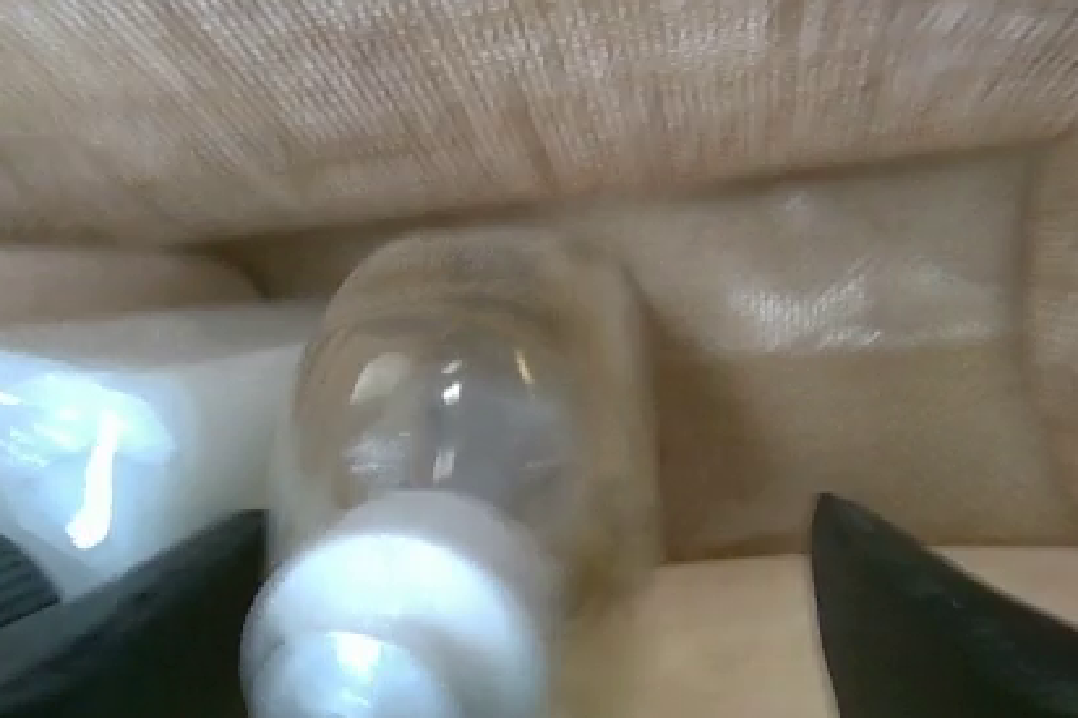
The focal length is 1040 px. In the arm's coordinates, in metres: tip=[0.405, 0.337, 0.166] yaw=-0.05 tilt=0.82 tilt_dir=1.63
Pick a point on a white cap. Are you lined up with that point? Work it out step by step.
White cap: at (395, 646)
Going straight down, the gripper lands at: (546, 524)
Gap right in the picture ≈ -0.004 m
Gap up in the picture ≈ 0.000 m
Picture right, in the arm's axes = (cos(yaw), sin(yaw)) = (cos(-0.05), sin(-0.05)) = (0.999, -0.050)
Picture up, in the arm's axes = (-sin(yaw), cos(yaw)) = (0.050, 0.999)
Move = gap right × picture right + gap up × picture up = -0.004 × (0.999, -0.050) + 0.000 × (0.050, 0.999) = (-0.004, 0.000) m
Target = tip + move = (0.405, 0.337) + (-0.004, 0.000) = (0.401, 0.337) m
Length of the move = √((-0.004)² + 0.000²) = 0.004 m
Lined up (within 0.02 m)? 0.004 < 0.02, so yes
